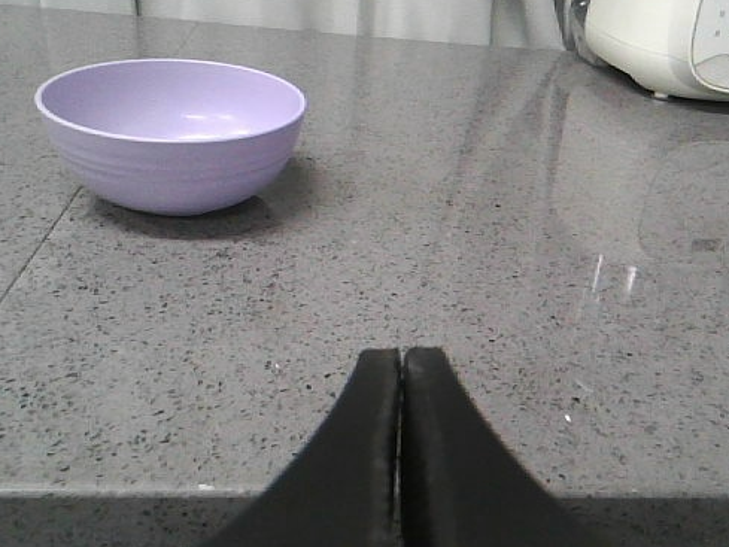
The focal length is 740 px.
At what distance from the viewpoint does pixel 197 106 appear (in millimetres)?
450

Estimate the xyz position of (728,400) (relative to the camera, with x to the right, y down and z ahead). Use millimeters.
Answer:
(148, 51, 302)

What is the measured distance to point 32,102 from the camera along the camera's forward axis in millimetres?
535

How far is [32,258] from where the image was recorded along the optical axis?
1.165 feet

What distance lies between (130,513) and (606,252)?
0.274 metres

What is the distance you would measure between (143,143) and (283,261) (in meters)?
0.085

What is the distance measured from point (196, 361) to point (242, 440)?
0.157ft

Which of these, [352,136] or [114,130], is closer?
[114,130]

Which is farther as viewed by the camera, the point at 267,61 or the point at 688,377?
the point at 267,61

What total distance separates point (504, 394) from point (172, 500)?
12.8 centimetres

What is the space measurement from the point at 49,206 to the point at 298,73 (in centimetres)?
31.1

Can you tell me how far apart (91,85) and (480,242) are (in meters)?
0.234

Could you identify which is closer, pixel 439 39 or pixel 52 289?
pixel 52 289

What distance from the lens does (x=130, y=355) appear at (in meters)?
0.300

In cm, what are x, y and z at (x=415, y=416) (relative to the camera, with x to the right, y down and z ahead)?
(0.7, 1.8, 9.7)

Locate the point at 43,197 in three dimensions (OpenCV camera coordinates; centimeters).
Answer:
(-17.0, -4.1, 40.9)

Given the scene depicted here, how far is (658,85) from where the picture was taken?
66.7 centimetres

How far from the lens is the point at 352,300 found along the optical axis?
345 mm

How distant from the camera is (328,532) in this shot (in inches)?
2.81

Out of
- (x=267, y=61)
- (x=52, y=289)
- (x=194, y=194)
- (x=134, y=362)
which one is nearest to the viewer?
(x=134, y=362)

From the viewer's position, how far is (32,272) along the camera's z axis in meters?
0.346

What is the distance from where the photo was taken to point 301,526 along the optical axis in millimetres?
72

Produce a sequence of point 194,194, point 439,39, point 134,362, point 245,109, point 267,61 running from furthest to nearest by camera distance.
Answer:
point 439,39 > point 267,61 > point 245,109 > point 194,194 > point 134,362
